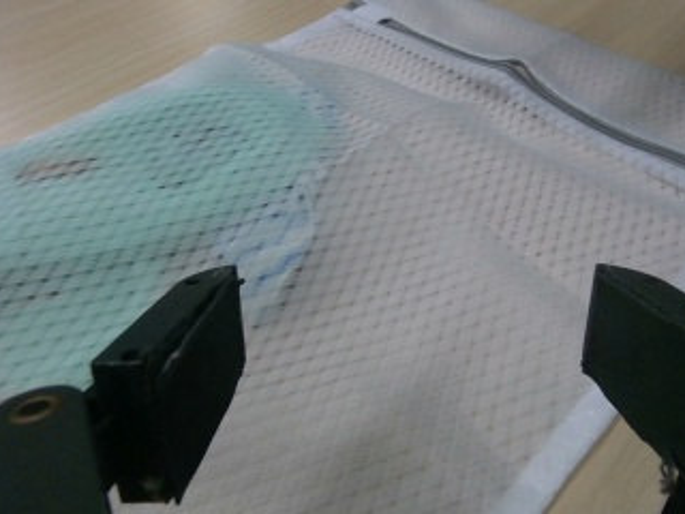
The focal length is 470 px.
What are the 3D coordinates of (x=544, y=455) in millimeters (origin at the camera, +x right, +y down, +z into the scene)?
(66, 65, 146)

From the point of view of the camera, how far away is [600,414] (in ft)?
0.501

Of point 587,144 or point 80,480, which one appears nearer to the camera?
point 80,480

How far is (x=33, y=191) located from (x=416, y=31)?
0.843ft

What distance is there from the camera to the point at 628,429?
0.492ft

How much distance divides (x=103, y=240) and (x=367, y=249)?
0.105m

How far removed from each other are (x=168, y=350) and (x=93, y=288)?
0.132 meters

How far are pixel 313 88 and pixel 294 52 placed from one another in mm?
73

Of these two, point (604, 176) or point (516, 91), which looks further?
point (516, 91)

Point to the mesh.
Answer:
[439, 266]

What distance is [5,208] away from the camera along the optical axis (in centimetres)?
19.2

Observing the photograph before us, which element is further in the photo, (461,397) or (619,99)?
(619,99)

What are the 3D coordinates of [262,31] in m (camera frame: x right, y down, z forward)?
(-0.056, -0.161, 0.335)

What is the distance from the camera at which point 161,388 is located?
6.6cm

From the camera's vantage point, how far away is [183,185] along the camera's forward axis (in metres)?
0.206

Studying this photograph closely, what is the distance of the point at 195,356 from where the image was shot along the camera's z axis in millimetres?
77

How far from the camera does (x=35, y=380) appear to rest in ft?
0.546

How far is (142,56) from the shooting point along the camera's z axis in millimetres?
318
